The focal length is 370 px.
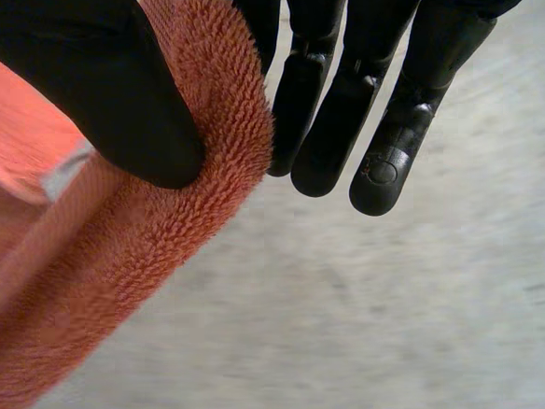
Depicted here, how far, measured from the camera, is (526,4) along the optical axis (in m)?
0.837

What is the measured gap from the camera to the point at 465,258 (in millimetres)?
593

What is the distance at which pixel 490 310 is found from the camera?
0.566m

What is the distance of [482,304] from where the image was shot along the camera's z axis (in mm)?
568

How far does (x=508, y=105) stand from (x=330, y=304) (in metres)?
0.537

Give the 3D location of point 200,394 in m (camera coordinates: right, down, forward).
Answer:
(-0.095, 0.248, 0.475)

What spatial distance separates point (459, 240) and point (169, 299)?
46.4 centimetres

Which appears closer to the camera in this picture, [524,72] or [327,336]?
[327,336]

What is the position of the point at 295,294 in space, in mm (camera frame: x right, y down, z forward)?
(33, 131, 538)

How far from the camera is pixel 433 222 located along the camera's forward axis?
609 millimetres

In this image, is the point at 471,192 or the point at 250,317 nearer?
the point at 250,317

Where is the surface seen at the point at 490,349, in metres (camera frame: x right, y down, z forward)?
(0.319, 0.213, 0.544)

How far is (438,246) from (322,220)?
191 mm

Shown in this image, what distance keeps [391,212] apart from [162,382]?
42.5cm

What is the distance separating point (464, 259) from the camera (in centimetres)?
59.2

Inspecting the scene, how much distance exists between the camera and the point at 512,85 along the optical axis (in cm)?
74.3

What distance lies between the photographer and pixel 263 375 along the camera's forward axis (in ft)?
1.617

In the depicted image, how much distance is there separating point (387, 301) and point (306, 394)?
0.178 metres

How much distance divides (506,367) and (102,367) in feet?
1.858

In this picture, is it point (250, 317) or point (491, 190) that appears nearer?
point (250, 317)

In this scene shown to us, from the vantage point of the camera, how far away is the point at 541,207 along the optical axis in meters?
0.645
